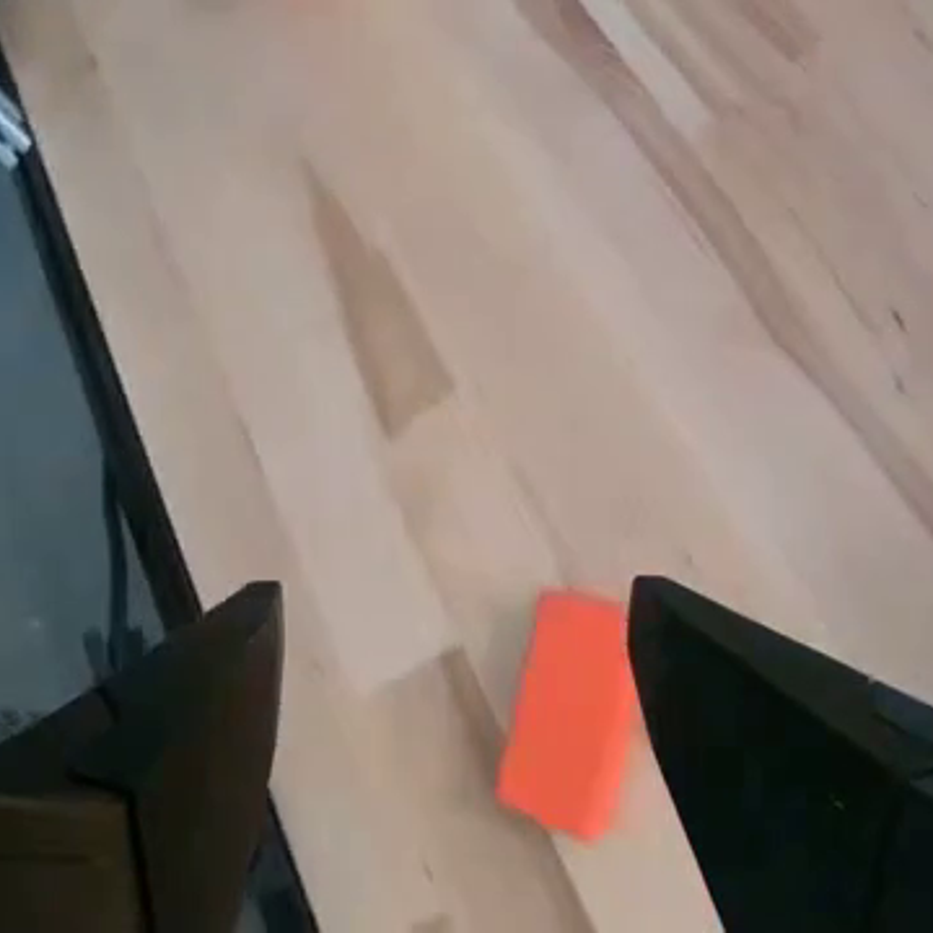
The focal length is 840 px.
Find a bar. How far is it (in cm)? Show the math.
Position in the image: (571, 714)
Edge pixels: (555, 831), (607, 596)
Span in pixels = √((607 - 555)² + (831 - 596)²) = 241 px
Physical span ≈ 6.4 cm
Distance from the camera = focal length × physical span / span in pixels = 840 × 6.4 / 241 = 22.3 cm
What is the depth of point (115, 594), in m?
0.333
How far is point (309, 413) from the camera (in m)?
0.300
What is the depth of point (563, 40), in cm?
25.8
